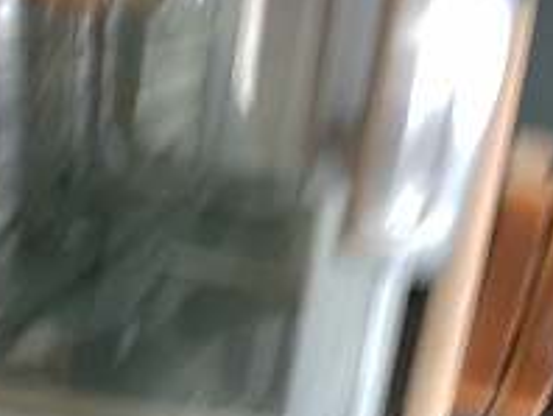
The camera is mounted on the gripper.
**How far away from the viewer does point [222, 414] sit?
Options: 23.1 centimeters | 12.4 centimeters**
23.1 centimeters

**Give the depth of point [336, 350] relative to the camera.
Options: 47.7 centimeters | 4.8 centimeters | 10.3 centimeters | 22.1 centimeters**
22.1 centimeters

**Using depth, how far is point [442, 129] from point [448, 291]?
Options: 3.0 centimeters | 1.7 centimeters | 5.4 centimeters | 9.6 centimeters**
9.6 centimeters

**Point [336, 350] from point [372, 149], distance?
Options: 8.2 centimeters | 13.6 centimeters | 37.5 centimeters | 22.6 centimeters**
8.2 centimeters

